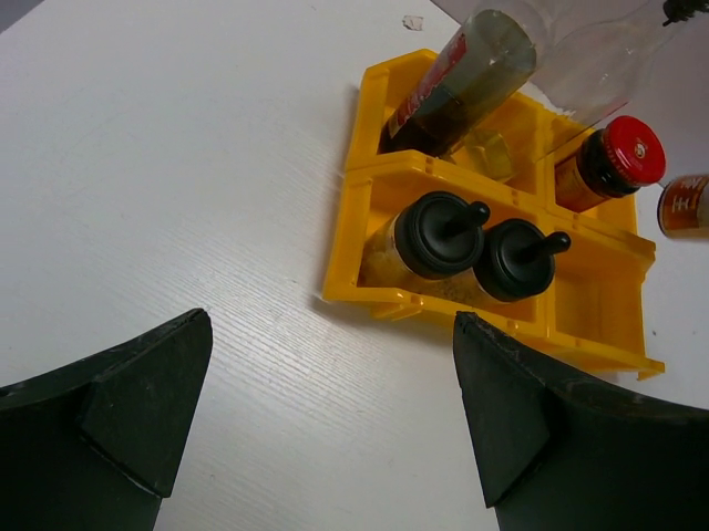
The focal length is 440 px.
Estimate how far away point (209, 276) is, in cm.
35.1
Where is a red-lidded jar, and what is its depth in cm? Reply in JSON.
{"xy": [622, 159], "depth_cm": 36.0}
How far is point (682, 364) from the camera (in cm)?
51.9
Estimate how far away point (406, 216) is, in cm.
30.6
